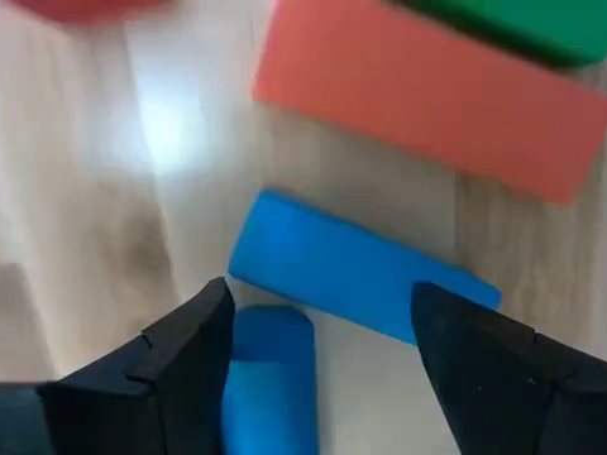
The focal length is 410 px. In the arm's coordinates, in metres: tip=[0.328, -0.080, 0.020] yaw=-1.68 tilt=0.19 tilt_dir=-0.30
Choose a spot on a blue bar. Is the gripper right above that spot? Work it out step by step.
Blue bar: pixel (362, 273)
Spot straight below the gripper: (320, 301)
Error right in the image ≈ 0.011 m
Error up in the image ≈ 0.008 m
Image right, in the arm's axes = (cos(yaw), sin(yaw)) = (cos(-1.68), sin(-1.68)) = (-0.109, -0.994)
Image up, in the arm's axes = (-sin(yaw), cos(yaw)) = (0.994, -0.109)
Move = error right × image right + error up × image up = 0.011 × (-0.109, -0.994) + 0.008 × (0.994, -0.109) = (0.007, -0.012) m
Goal = tip + move = (0.328, -0.080) + (0.007, -0.012) = (0.335, -0.092) m
Length of the move = √(0.007² + (-0.012)²) = 0.014 m
Lined up (within 0.02 m)? 0.014 < 0.02, so yes
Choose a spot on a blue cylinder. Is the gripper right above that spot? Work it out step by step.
Blue cylinder: pixel (268, 378)
Spot straight below the gripper: (320, 301)
Error right in the image ≈ -0.014 m
Error up in the image ≈ -0.016 m
Image right, in the arm's axes = (cos(yaw), sin(yaw)) = (cos(-1.68), sin(-1.68)) = (-0.109, -0.994)
Image up, in the arm's axes = (-sin(yaw), cos(yaw)) = (0.994, -0.109)
Move = error right × image right + error up × image up = -0.014 × (-0.109, -0.994) + (-0.016) × (0.994, -0.109) = (-0.014, 0.016) m
Goal = tip + move = (0.328, -0.080) + (-0.014, 0.016) = (0.314, -0.064) m
Length of the move = √((-0.014)² + 0.016²) = 0.021 m
Lined up (within 0.02 m)? 0.021 ≥ 0.02, so no
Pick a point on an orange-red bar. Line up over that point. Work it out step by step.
Orange-red bar: pixel (430, 94)
Spot straight below the gripper: (320, 301)
Error right in the image ≈ 0.025 m
Error up in the image ≈ 0.053 m
Image right, in the arm's axes = (cos(yaw), sin(yaw)) = (cos(-1.68), sin(-1.68)) = (-0.109, -0.994)
Image up, in the arm's axes = (-sin(yaw), cos(yaw)) = (0.994, -0.109)
Move = error right × image right + error up × image up = 0.025 × (-0.109, -0.994) + 0.053 × (0.994, -0.109) = (0.050, -0.031) m
Goal = tip + move = (0.328, -0.080) + (0.050, -0.031) = (0.378, -0.111) m
Length of the move = √(0.050² + (-0.031)²) = 0.059 m
Already lined up (within 0.02 m)? 0.059 ≥ 0.02, so no
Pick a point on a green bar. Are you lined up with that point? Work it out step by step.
Green bar: pixel (520, 25)
Spot straight below the gripper: (320, 301)
Error right in the image ≈ 0.047 m
Error up in the image ≈ 0.070 m
Image right, in the arm's axes = (cos(yaw), sin(yaw)) = (cos(-1.68), sin(-1.68)) = (-0.109, -0.994)
Image up, in the arm's axes = (-sin(yaw), cos(yaw)) = (0.994, -0.109)
Move = error right × image right + error up × image up = 0.047 × (-0.109, -0.994) + 0.070 × (0.994, -0.109) = (0.064, -0.054) m
Goal = tip + move = (0.328, -0.080) + (0.064, -0.054) = (0.392, -0.134) m
Length of the move = √(0.064² + (-0.054)²) = 0.084 m
Lined up (within 0.02 m)? 0.084 ≥ 0.02, so no
